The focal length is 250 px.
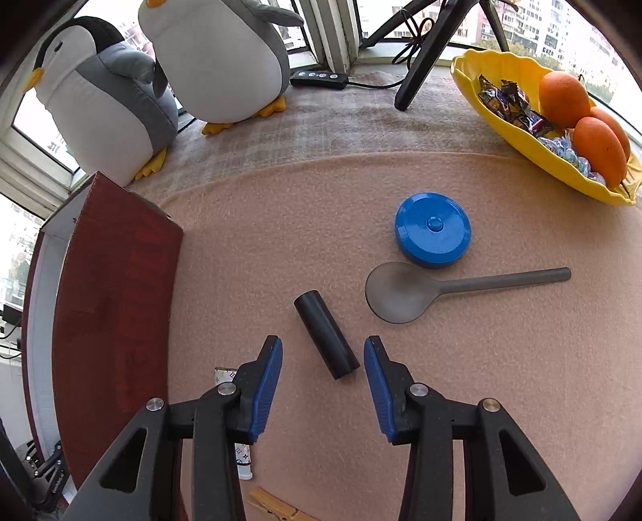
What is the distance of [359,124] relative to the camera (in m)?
0.192

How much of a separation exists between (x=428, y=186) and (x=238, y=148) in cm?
18.2

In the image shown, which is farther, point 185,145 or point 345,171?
point 185,145

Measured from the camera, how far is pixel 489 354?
122 mm

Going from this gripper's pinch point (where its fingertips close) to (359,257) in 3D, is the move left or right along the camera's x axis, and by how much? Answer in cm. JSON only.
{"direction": "right", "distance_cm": 2.3}

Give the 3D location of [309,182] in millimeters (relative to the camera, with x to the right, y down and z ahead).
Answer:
(-10, -74, 181)

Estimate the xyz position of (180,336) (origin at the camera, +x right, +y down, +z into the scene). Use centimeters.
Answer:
(-11.2, 4.6, 16.8)

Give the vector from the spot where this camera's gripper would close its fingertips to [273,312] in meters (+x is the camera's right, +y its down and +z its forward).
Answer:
(-0.033, -0.014, 0.029)

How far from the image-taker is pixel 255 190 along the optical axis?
190mm

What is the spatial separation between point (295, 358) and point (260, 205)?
0.388 feet

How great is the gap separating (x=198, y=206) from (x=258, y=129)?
102 mm

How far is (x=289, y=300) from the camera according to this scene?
158 mm

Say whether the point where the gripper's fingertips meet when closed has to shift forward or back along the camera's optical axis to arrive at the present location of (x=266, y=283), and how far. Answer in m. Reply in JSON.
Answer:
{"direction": "forward", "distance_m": 0.036}

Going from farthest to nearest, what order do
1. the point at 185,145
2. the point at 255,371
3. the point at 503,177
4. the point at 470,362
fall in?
the point at 185,145 → the point at 503,177 → the point at 470,362 → the point at 255,371

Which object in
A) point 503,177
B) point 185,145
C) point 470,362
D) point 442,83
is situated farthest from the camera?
point 185,145

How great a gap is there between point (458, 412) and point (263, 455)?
0.131m

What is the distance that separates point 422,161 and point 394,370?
158 mm

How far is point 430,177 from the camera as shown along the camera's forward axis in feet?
0.532

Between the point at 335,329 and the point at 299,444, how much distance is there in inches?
3.17

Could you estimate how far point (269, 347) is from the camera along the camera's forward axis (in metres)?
0.106

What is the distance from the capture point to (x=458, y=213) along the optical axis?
0.137 metres

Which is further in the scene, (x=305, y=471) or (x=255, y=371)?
(x=305, y=471)

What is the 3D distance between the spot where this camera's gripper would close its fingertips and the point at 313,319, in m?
0.017

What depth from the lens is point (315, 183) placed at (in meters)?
0.179

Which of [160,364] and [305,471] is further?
[160,364]

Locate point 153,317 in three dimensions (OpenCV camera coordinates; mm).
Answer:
(-129, 30, 156)

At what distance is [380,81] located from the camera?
0.675 ft
